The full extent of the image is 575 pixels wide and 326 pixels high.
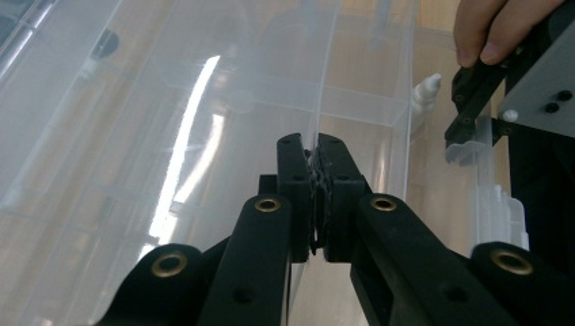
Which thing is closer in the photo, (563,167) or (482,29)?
(482,29)

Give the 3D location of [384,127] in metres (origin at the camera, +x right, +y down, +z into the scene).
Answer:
(0.108, -0.040, 0.328)

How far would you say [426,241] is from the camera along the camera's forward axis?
0.207 ft

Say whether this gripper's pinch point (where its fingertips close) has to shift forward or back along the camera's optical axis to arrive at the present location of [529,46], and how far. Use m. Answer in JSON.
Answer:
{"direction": "forward", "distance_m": 0.043}

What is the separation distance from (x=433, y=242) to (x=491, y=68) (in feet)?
0.591

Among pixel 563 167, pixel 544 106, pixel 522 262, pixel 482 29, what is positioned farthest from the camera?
pixel 563 167

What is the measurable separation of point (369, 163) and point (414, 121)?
61 millimetres

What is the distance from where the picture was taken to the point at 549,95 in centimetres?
13.7

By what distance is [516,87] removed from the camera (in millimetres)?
142

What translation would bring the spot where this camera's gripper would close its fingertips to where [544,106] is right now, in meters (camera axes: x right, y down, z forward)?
(0.114, -0.035, 0.027)

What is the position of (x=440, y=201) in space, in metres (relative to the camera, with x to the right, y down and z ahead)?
(0.156, 0.039, 0.300)

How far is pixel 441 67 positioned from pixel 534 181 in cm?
18.0

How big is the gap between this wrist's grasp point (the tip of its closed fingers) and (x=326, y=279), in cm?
19.2

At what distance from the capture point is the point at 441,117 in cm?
33.5

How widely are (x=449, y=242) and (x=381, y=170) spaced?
0.094m

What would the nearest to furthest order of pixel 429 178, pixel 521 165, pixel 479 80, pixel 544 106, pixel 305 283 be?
pixel 544 106
pixel 479 80
pixel 305 283
pixel 429 178
pixel 521 165

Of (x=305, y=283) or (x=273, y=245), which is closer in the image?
(x=273, y=245)

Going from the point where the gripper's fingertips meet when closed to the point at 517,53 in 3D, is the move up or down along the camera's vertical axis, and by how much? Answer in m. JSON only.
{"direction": "up", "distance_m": 0.070}

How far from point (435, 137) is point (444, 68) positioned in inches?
3.90

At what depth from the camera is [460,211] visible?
29.6 centimetres

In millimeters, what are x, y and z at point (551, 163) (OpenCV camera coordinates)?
(322, 0, 357)

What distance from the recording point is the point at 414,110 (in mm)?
283

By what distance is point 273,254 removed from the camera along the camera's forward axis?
0.061m

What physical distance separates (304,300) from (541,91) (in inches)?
9.10

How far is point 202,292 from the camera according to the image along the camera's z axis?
6.1 cm

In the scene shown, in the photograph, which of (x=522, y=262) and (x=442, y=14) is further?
(x=442, y=14)

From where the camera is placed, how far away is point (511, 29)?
155mm
